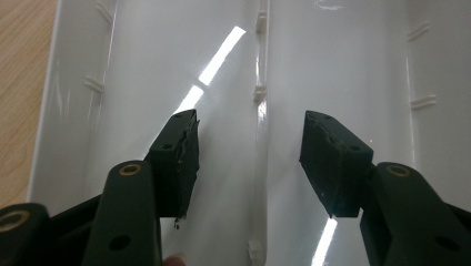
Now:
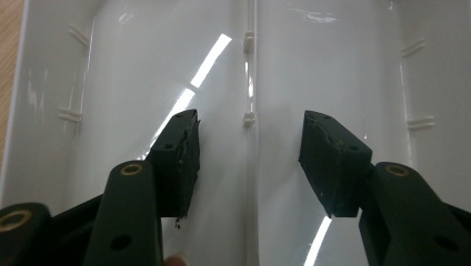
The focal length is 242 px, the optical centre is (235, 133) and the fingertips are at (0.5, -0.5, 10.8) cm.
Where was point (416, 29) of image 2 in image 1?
[421, 12]
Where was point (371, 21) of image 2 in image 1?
[379, 8]
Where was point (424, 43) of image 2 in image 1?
[429, 26]
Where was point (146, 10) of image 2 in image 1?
out of view
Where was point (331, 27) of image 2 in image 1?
[340, 14]
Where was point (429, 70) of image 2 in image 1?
[433, 52]
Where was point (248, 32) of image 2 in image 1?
[261, 12]
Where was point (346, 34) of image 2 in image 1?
[353, 21]
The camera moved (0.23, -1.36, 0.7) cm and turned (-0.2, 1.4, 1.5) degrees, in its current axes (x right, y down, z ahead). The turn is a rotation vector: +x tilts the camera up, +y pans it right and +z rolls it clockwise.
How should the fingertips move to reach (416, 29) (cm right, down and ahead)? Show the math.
Same point in image 1: (421, 12)
Lens distortion: small
Without the rotation = (421, 12) rotated by (0.2, -1.4, -1.5) degrees = (409, 8)
Shift in y = 8 - 29 = -21 px
Pixels from centre = 8 - 133 = -125 px
Depth = (focal length * move down - pixels from centre * move ahead) / shift = (242 * (-1.36) - (-125) * 0.7) / (-21) = (-329.12 - (-87.5)) / (-21) = -241.62 / (-21) = 11.5 cm
Right of the camera = (x - centre x) * depth / focal length = (416 - 235) * 11.5 / 242 = 8.6 cm
Down from the camera = (y - centre y) * depth / focal length = (29 - 133) * 11.5 / 242 = -4.9 cm
From the fingertips = (right, down, depth) - fingertips = (8.6, -4.9, 11.5) - (0.5, -0.5, 10.8) = (8.1, -4.4, 0.7) cm
Would closing now pinch that exact spot? no
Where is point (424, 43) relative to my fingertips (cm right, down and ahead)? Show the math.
Same point in image 1: (429, 26)
Lens distortion: small
Without the rotation = (429, 26) rotated by (0.2, -1.4, -1.5) degrees = (417, 22)
Shift in y = 22 - 43 = -21 px
Pixels from centre = 22 - 133 = -111 px
Depth = (focal length * move down - pixels from centre * move ahead) / shift = (242 * (-1.36) - (-111) * 0.7) / (-21) = (-329.12 - (-77.7)) / (-21) = -251.42 / (-21) = 12.0 cm
Right of the camera = (x - centre x) * depth / focal length = (424 - 235) * 12.0 / 242 = 9.4 cm
Down from the camera = (y - centre y) * depth / focal length = (43 - 133) * 12.0 / 242 = -4.5 cm
From the fingertips = (right, down, depth) - fingertips = (9.4, -4.5, 12.0) - (0.5, -0.5, 10.8) = (8.9, -4.0, 1.2) cm
Would closing now pinch that exact spot? no
